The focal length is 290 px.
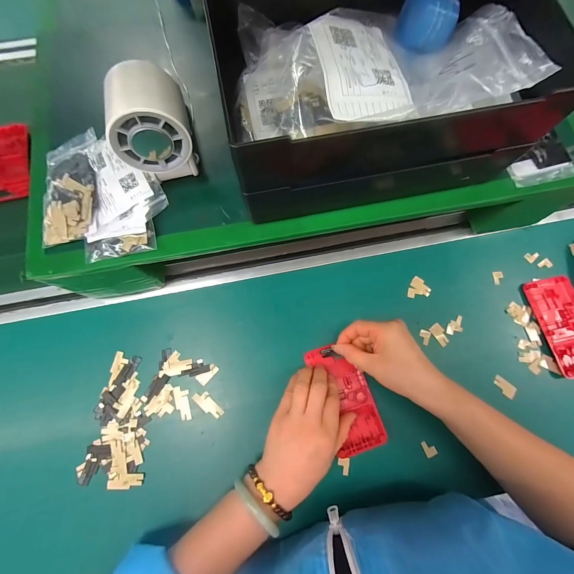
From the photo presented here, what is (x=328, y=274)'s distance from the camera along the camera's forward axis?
0.81 meters

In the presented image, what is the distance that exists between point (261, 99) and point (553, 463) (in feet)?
1.35

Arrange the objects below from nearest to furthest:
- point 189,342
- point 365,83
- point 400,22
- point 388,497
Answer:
point 365,83 < point 400,22 < point 388,497 < point 189,342

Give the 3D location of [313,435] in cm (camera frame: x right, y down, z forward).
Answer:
(2.7, 14.9, 28.9)

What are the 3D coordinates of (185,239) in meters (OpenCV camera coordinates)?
(-0.099, -0.046, 0.282)

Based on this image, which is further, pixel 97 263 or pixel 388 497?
pixel 388 497

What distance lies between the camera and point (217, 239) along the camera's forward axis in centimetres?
29.1

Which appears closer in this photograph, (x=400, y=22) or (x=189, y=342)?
(x=400, y=22)

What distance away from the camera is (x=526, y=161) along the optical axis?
0.30m

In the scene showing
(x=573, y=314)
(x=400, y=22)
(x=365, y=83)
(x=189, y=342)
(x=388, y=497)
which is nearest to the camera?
(x=365, y=83)

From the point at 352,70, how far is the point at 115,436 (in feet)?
1.42

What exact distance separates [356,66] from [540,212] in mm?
316

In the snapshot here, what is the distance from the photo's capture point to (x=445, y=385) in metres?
0.29

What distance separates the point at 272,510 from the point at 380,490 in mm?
124

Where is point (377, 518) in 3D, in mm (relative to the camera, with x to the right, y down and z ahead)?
(83, 210, 262)

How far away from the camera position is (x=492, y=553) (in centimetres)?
20.3

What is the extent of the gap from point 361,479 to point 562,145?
1.387 ft

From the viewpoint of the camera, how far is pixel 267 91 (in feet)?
0.77

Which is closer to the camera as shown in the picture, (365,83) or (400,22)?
(365,83)

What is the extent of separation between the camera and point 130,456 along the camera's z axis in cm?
33.0

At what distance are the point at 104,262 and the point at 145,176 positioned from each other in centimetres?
9.0

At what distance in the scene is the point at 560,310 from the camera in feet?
1.21

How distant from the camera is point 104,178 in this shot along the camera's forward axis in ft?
0.91
